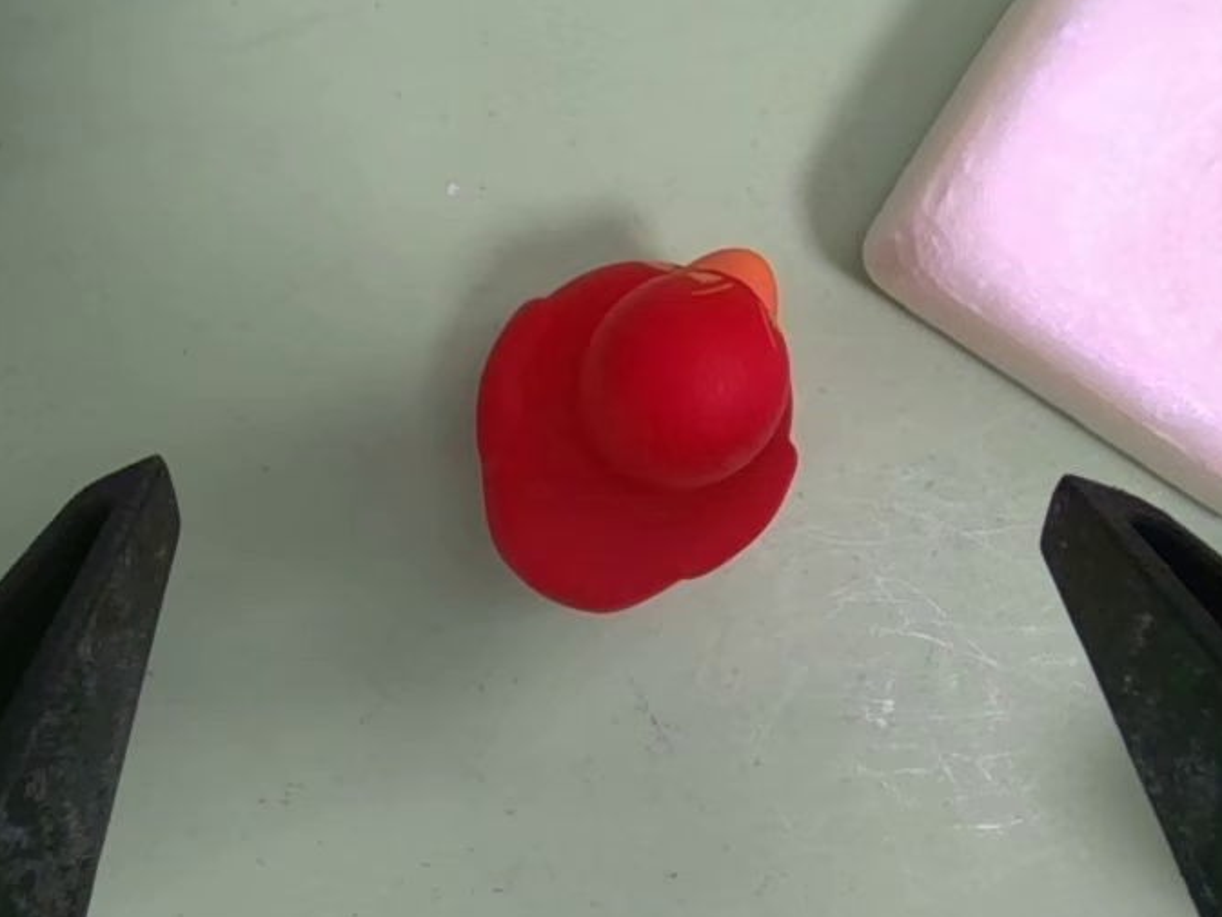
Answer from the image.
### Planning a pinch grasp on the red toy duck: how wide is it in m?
0.043 m

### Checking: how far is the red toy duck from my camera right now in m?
0.146 m

